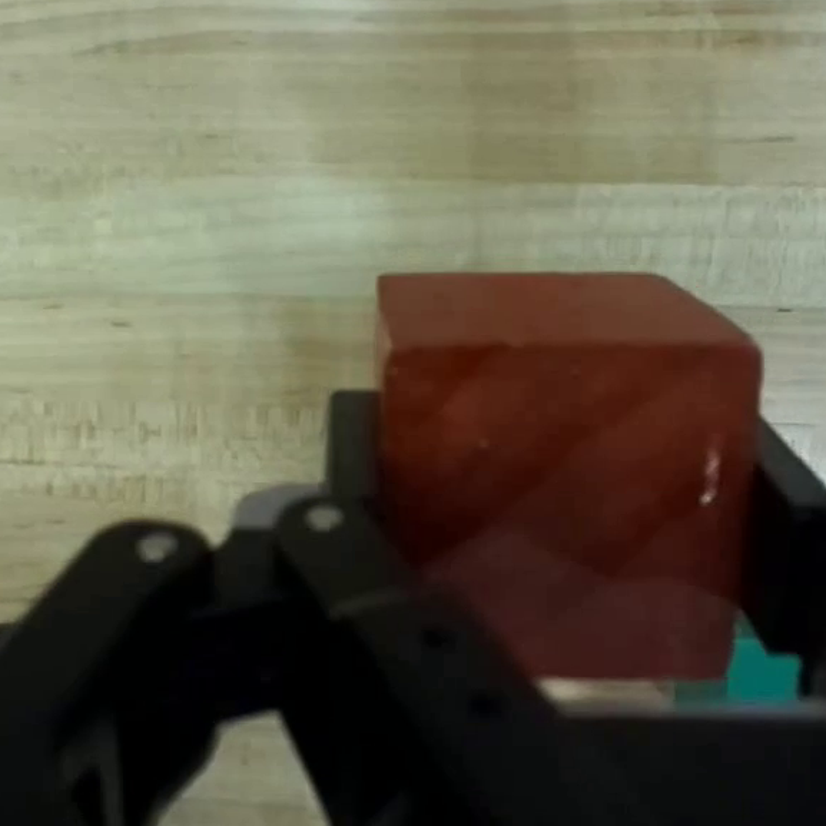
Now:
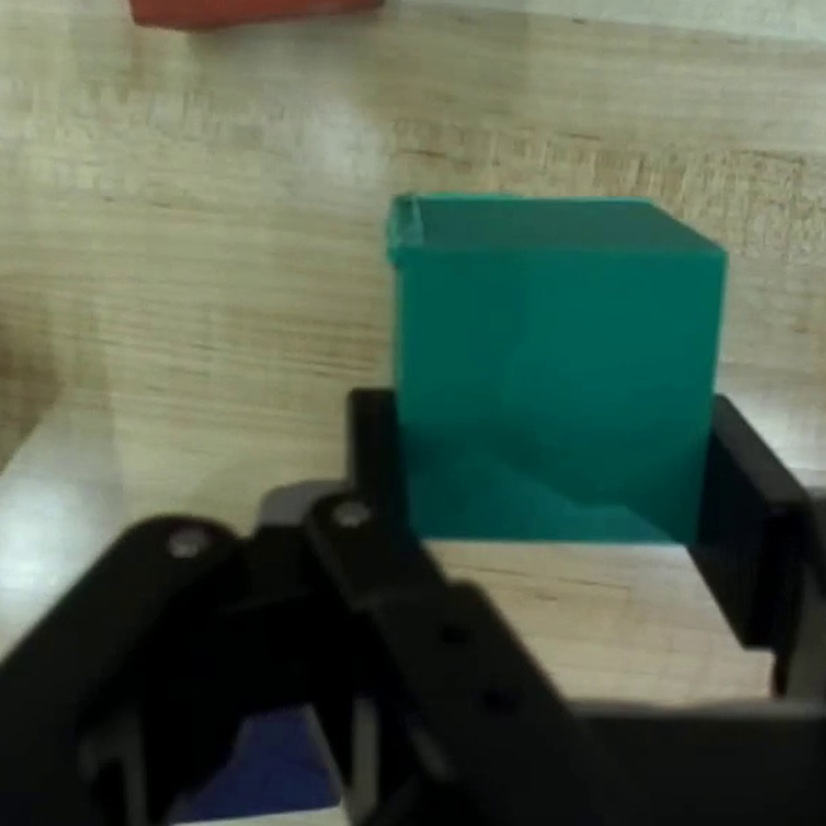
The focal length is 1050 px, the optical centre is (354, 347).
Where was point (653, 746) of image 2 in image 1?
on the gripper
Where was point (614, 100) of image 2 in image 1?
out of view
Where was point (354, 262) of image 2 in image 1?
hidden
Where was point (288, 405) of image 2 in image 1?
hidden
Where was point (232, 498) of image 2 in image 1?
hidden
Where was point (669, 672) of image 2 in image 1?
out of view
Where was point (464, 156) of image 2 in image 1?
hidden
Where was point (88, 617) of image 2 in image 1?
on the gripper
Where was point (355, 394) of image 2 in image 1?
on the gripper
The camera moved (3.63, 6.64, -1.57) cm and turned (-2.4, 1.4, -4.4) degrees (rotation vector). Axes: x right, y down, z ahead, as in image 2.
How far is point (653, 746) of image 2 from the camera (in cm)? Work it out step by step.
Match in image 1: it moves with the camera, so can't triangulate
Depth: about 9.0 cm
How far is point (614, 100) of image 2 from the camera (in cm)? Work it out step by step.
Match in image 1: out of view, so can't triangulate
Depth: about 25.2 cm
